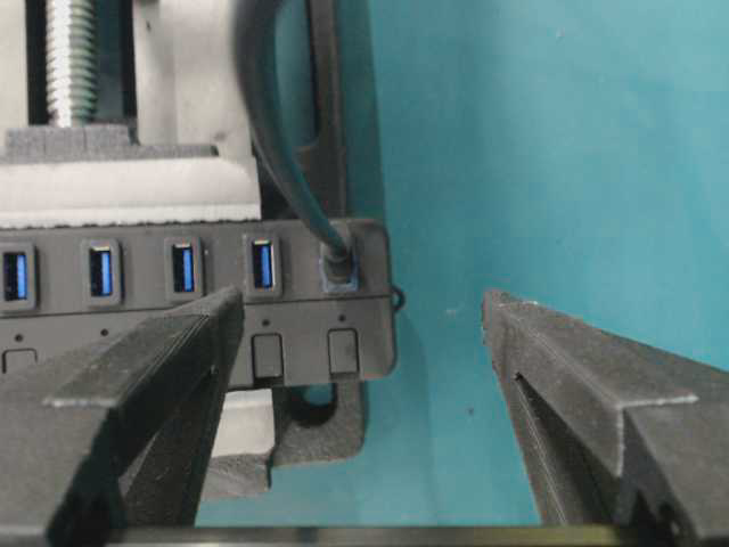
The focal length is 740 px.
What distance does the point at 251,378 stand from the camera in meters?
0.194

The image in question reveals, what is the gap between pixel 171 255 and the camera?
19.3cm

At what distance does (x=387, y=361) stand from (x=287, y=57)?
0.402 ft

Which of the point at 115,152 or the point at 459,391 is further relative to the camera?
the point at 459,391

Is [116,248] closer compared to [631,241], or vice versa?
[116,248]

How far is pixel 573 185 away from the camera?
0.272m

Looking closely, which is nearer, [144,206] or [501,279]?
[144,206]

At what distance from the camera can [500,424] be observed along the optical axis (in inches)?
10.25

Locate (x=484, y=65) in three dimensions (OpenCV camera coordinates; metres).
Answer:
(0.046, -0.079, 0.271)

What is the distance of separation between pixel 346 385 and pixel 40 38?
145 mm

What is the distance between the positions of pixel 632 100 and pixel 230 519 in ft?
0.687

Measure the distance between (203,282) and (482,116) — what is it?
129 millimetres

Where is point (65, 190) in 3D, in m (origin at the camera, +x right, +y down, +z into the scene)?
(-0.077, -0.024, 0.193)

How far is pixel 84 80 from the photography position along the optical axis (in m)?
0.208

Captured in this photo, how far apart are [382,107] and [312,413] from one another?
4.33 inches

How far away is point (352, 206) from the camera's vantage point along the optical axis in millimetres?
259

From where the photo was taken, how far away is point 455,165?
0.266 m

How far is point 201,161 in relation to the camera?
198 millimetres

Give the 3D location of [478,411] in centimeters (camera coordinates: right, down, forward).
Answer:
(4.2, 4.6, 26.0)

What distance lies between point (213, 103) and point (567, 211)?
13.2cm

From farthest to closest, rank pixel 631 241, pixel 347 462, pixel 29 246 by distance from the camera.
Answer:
1. pixel 631 241
2. pixel 347 462
3. pixel 29 246

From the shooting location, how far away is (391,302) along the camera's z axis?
0.204m

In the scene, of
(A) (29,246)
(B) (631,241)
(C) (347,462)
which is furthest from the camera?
(B) (631,241)
